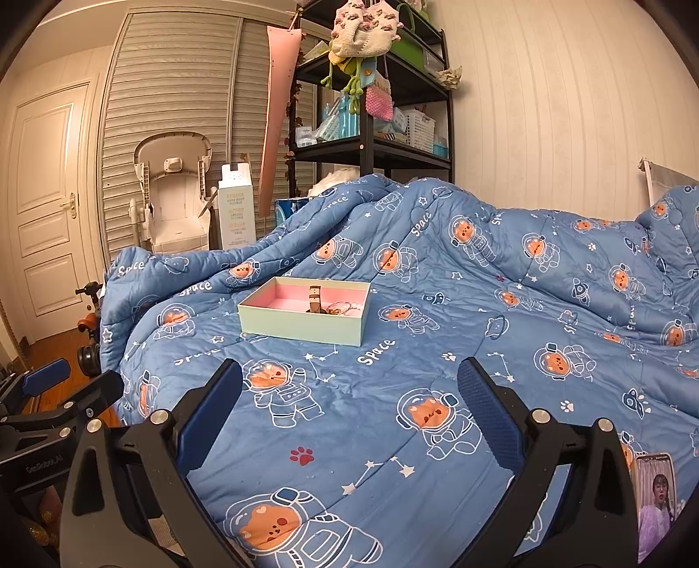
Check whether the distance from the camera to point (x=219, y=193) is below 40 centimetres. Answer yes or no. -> no
